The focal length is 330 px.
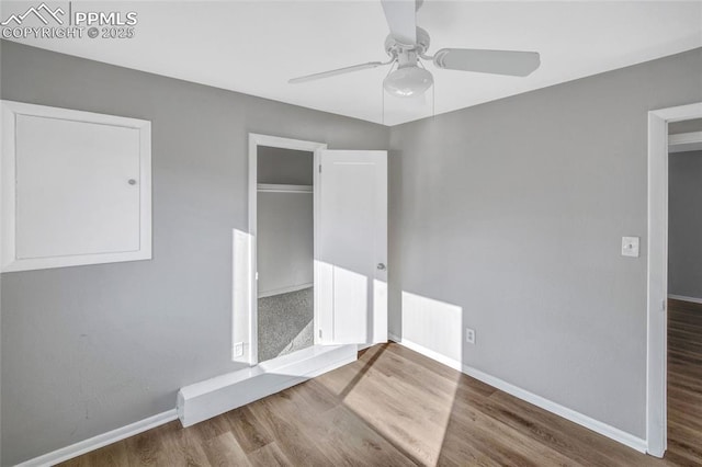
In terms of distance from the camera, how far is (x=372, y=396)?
2.66 metres

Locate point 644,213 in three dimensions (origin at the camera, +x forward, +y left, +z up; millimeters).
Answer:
(2014, -1791, 124)

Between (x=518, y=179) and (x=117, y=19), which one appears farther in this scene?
(x=518, y=179)

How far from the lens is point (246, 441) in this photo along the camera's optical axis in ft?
7.04

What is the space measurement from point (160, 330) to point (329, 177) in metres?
1.83

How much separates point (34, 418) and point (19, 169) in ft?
4.64

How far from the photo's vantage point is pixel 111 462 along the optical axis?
6.45 ft

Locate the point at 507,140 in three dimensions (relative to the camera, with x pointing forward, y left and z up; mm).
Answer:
(2672, -1266, 751)

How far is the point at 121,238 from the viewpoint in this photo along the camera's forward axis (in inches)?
83.4

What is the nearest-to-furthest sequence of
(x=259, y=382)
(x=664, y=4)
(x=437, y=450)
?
(x=664, y=4) → (x=437, y=450) → (x=259, y=382)

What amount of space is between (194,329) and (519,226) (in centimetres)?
261

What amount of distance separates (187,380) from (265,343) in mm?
1015

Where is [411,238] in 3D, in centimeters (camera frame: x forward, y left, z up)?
(348, -64, -5)

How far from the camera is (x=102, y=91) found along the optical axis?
6.74 ft

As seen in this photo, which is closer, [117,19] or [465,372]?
[117,19]

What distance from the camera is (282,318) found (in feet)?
13.6

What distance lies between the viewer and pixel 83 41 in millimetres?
1812

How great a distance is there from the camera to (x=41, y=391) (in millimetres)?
1912

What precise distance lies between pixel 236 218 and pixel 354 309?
4.59 ft

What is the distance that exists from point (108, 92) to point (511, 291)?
10.5 feet

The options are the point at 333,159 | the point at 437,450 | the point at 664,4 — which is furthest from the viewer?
the point at 333,159

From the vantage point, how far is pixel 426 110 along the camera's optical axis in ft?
10.1
